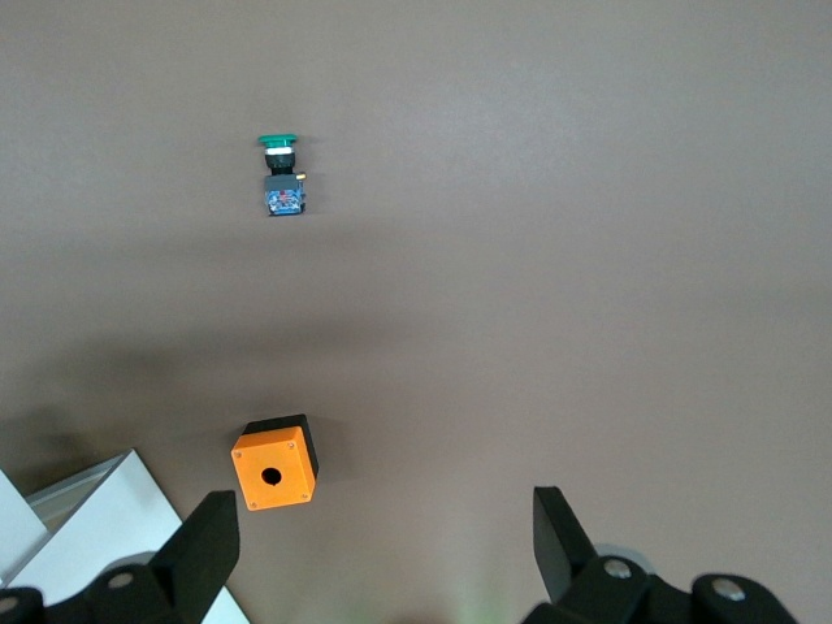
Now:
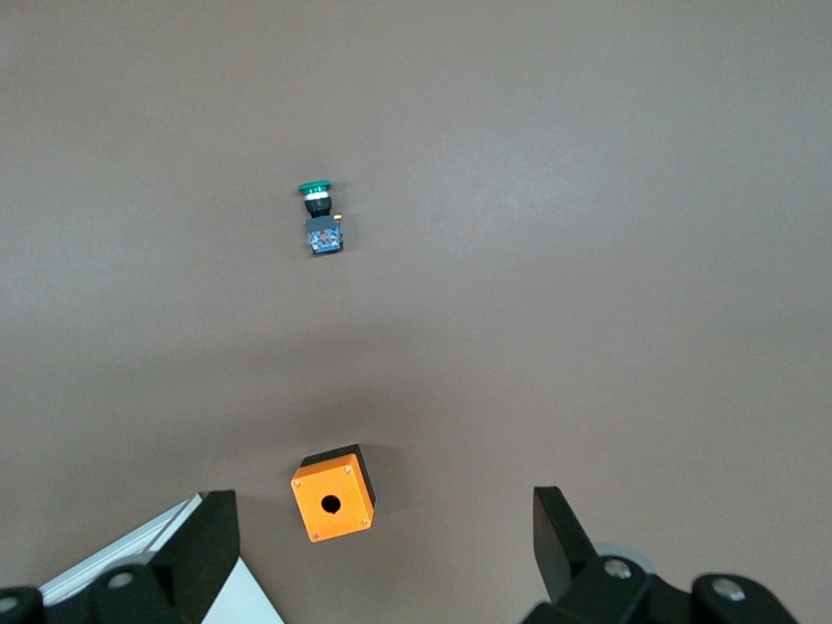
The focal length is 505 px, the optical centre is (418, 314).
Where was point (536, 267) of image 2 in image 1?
[509, 253]
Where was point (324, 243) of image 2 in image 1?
[283, 205]
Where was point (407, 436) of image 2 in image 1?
[357, 411]
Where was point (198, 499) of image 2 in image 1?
[135, 458]
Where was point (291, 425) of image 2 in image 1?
[236, 390]
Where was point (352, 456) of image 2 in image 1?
[298, 430]
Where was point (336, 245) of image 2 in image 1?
[296, 207]
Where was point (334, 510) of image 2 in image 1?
[274, 482]
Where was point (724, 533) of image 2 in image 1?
[654, 525]
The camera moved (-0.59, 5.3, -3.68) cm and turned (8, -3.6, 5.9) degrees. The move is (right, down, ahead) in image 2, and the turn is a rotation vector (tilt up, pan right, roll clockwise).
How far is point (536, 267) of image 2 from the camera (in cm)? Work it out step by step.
Same point in image 1: (509, 253)
Lens distortion: small
Without the rotation = (509, 253) rotated by (-8, 3.6, -5.9) degrees = (538, 313)
Disparity in y = 313 - 267 = 46 px
Pixels from centre = 313 - 314 = -1 px
Depth = (focal length * move down - pixels from centre * move ahead) / disparity = (505 * 5.3 - (-1) * (-3.68)) / 46 = (2676.5 - 3.68) / 46 = 2672.82 / 46 = 58.1 cm
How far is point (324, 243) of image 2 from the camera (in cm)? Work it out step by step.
Same point in image 1: (283, 205)
Lens distortion: small
Without the rotation = (283, 205) rotated by (-8, 3.6, -5.9) degrees = (312, 290)
Disparity in y = 290 - 243 = 47 px
Pixels from centre = 290 - 314 = -24 px
Depth = (focal length * move down - pixels from centre * move ahead) / disparity = (505 * 5.3 - (-24) * (-3.68)) / 47 = (2676.5 - 88.32) / 47 = 2588.18 / 47 = 55.1 cm
